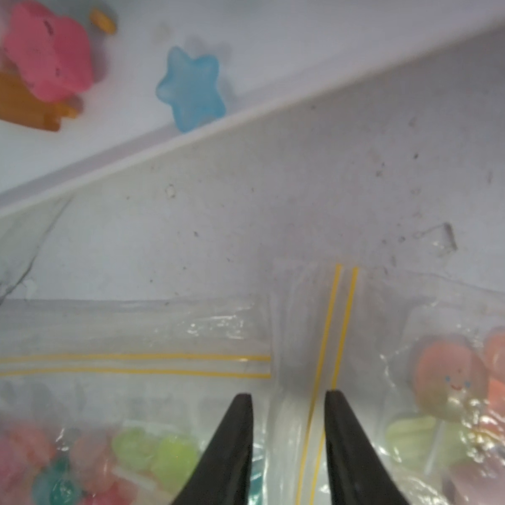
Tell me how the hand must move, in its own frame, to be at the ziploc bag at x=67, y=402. The gripper should go 93 mm left, 21 mm down and 17 mm forward.
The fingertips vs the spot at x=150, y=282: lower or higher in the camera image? In the camera image, the fingertips appear lower than the spot at x=150, y=282.
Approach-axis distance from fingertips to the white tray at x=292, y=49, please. Looks like 33 mm.
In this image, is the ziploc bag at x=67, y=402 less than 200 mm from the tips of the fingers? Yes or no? yes
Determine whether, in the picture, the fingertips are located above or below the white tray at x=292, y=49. The fingertips appear below the white tray at x=292, y=49 in the picture.
